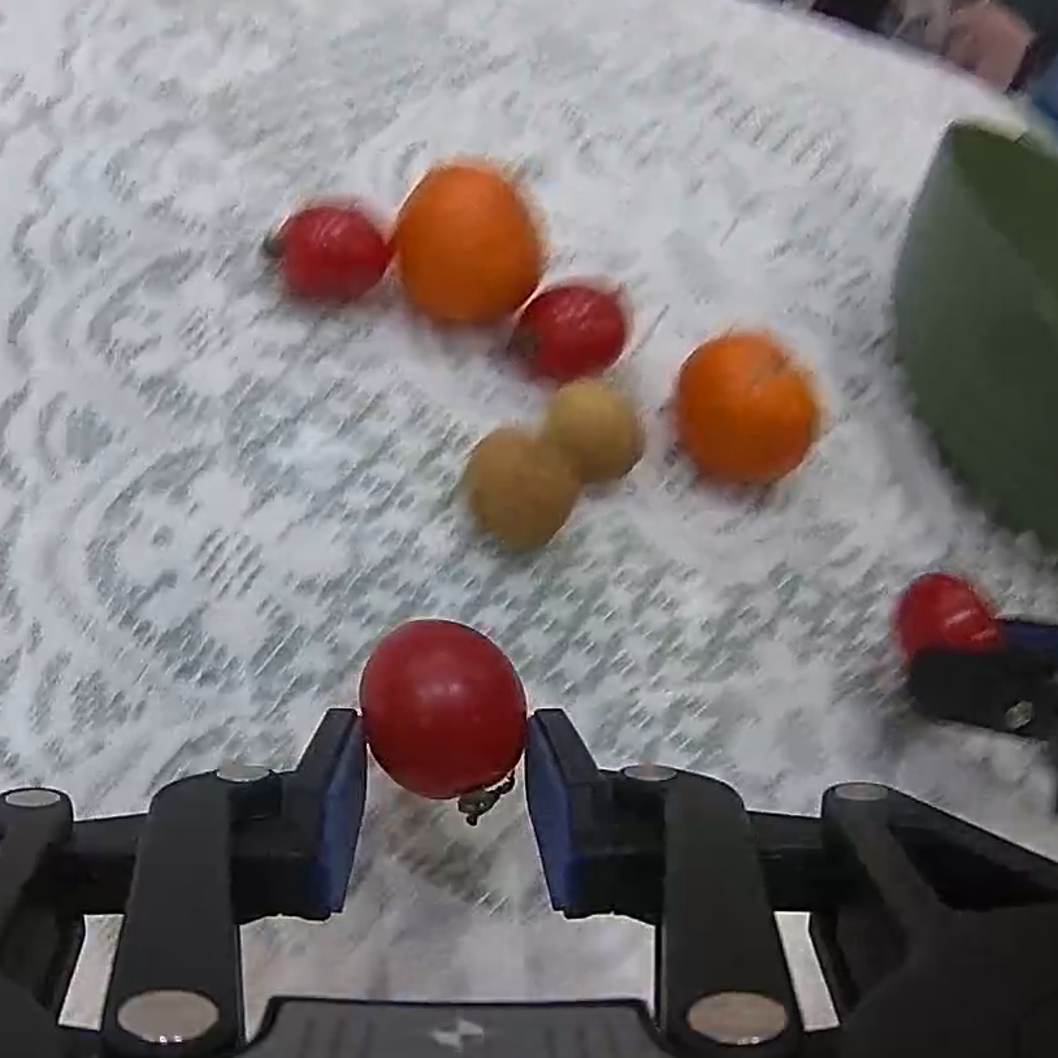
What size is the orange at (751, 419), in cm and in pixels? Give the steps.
True size: about 4.4 cm
Edge pixels: (698, 348), (790, 471)
Size in the image = sqrt((790 - 698)^2 + (471 - 348)^2) = 154 px
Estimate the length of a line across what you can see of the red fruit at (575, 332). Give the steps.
True size: about 3.3 cm
Edge pixels: (512, 332), (627, 332)
Size in the image = 627 - 512 = 115 px
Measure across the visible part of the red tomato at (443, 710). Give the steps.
True size: about 2.9 cm
Edge pixels: (429, 621), (458, 796)
Size in the image = sqrt((458 - 429)^2 + (796 - 621)^2) = 177 px
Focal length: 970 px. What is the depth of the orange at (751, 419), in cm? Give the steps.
Depth = focal length * true size / size in the image = 970 * 4.4 / 154 = 27.7 cm
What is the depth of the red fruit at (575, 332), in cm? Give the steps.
Depth = focal length * true size / size in the image = 970 * 3.3 / 115 = 27.8 cm
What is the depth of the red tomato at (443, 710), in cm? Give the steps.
Depth = focal length * true size / size in the image = 970 * 2.9 / 177 = 15.9 cm
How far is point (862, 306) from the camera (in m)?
0.37
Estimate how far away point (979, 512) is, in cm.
31.6
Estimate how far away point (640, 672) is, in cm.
23.4
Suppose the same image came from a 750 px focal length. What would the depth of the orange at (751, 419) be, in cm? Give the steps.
Depth = focal length * true size / size in the image = 750 * 4.4 / 154 = 21.4 cm
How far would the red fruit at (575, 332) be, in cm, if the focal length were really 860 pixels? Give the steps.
Depth = focal length * true size / size in the image = 860 * 3.3 / 115 = 24.7 cm
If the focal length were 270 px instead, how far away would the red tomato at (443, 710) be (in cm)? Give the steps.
Depth = focal length * true size / size in the image = 270 * 2.9 / 177 = 4.4 cm
